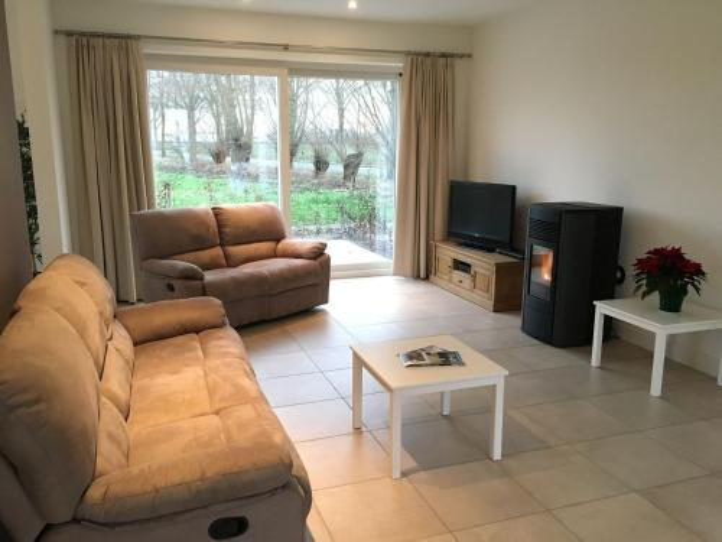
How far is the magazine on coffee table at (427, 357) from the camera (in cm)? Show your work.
Edge pixels: (398, 356), (461, 355)
True size ≈ 29.5 cm
Size in the image = √((461 - 398)² + (356 - 355)²) = 63 px
Focal length ≈ 610 px
Distance from the camera = focal length · true size / size in the image = 610 · 29.5 / 63 = 285.6 cm
